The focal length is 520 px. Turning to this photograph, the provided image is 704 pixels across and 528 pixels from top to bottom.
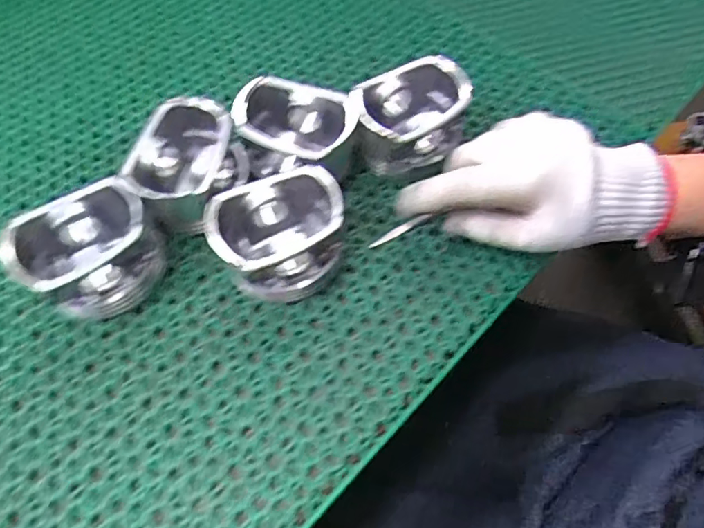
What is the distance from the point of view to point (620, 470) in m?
0.36

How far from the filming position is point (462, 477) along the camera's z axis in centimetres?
46.6

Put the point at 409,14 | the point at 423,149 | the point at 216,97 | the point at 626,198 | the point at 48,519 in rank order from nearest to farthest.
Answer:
the point at 48,519
the point at 626,198
the point at 423,149
the point at 216,97
the point at 409,14

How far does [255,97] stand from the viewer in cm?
35.6

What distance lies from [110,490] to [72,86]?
0.32 meters

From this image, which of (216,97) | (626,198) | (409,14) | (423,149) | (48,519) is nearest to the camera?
(48,519)

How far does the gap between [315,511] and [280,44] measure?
0.36 meters

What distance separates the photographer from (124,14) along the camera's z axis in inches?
18.03

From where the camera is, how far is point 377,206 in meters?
0.37

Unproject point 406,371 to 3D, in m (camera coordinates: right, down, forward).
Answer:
(0.032, 0.063, 0.308)

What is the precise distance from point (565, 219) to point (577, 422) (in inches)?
9.48

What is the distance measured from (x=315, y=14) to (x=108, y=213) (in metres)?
0.27

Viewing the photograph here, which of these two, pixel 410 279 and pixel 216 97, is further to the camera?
pixel 216 97

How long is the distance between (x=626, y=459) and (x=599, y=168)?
0.671 ft

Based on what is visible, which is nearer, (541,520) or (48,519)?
(48,519)

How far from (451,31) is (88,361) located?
38.4 centimetres

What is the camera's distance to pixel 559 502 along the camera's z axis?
15.29 inches

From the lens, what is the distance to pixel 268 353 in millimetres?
314

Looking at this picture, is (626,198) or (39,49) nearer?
(626,198)

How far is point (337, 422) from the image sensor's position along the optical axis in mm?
293

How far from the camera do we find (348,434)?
0.953 feet

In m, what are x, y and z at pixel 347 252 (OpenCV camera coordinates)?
(-0.003, -0.008, 0.349)

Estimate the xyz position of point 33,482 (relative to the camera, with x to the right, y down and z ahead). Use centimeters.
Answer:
(-16.9, 11.6, 27.6)
